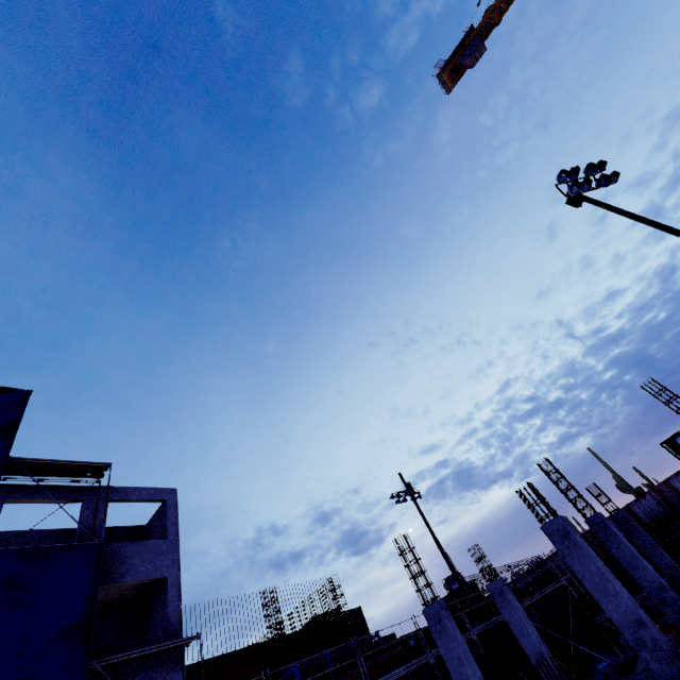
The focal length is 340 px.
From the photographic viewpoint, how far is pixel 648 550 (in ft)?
49.0

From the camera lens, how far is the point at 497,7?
42.2 metres

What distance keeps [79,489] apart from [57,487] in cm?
88

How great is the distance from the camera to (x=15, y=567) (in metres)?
12.4

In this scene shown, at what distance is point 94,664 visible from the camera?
11836 millimetres

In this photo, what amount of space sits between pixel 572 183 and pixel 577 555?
14.7m

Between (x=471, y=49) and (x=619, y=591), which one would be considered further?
(x=471, y=49)

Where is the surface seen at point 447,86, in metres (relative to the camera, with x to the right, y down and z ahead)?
(14.69, -34.52, 46.31)

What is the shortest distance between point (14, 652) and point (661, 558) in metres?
24.6

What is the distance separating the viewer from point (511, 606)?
13.7m

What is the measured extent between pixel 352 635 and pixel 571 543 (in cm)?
1697

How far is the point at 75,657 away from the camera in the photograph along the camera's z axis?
11.7 metres

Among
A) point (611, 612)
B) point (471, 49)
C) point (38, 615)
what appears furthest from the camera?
point (471, 49)

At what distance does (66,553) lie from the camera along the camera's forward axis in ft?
44.5

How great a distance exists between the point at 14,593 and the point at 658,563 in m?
25.2

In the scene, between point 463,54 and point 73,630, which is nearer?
point 73,630

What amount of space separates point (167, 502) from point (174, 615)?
554 cm

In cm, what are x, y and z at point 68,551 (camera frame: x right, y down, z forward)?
(-1089, 850, 1364)

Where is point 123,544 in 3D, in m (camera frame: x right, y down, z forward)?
(-10.50, 9.94, 16.52)

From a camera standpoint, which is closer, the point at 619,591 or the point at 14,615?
the point at 619,591

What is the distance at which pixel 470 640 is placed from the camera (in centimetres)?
1900

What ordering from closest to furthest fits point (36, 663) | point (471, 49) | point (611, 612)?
point (611, 612)
point (36, 663)
point (471, 49)

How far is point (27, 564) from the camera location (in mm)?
12633
